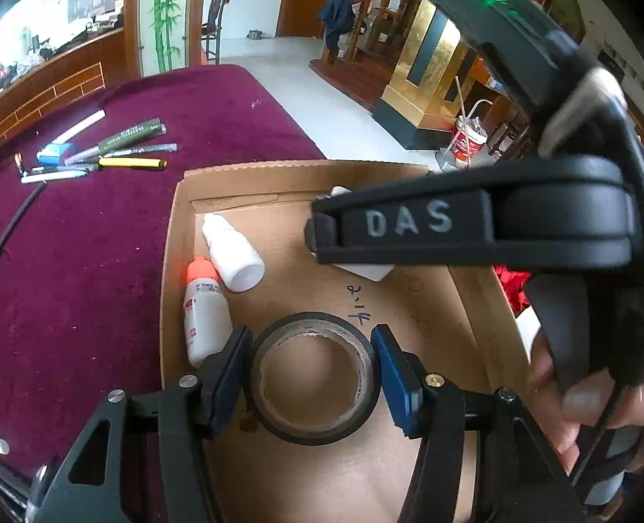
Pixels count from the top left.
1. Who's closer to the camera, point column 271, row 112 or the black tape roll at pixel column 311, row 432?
the black tape roll at pixel column 311, row 432
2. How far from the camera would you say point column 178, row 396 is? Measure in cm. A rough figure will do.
6 centimetres
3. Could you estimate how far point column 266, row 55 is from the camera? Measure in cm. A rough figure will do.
247 centimetres
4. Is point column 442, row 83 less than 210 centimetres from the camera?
yes
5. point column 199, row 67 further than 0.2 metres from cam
yes
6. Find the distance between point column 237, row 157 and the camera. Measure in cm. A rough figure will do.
23 centimetres
